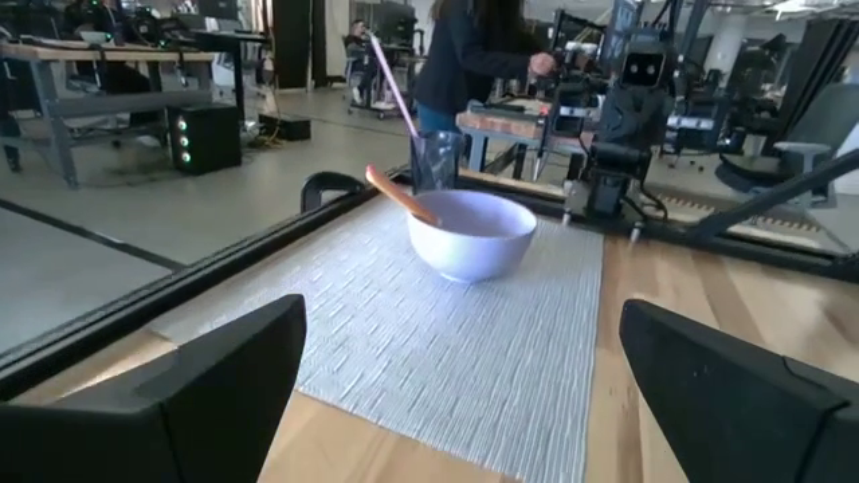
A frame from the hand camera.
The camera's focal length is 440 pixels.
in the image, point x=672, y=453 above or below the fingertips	Below
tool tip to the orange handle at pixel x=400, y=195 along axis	15.9 in
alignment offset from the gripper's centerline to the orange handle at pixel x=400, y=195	Left 2.0 in / down 2.5 in
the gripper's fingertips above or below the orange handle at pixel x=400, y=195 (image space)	Below
